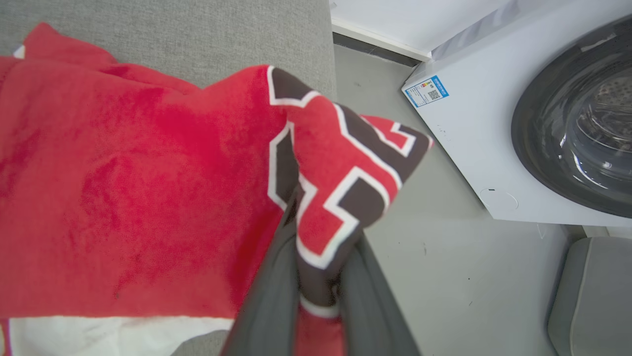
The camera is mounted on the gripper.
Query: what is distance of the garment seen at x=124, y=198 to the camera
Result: Estimated at 11.7cm.
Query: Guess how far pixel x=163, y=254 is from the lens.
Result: It's about 12.6cm away.
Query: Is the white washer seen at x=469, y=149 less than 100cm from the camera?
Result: Yes.
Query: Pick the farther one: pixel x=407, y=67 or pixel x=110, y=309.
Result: Pixel x=407, y=67 is further.
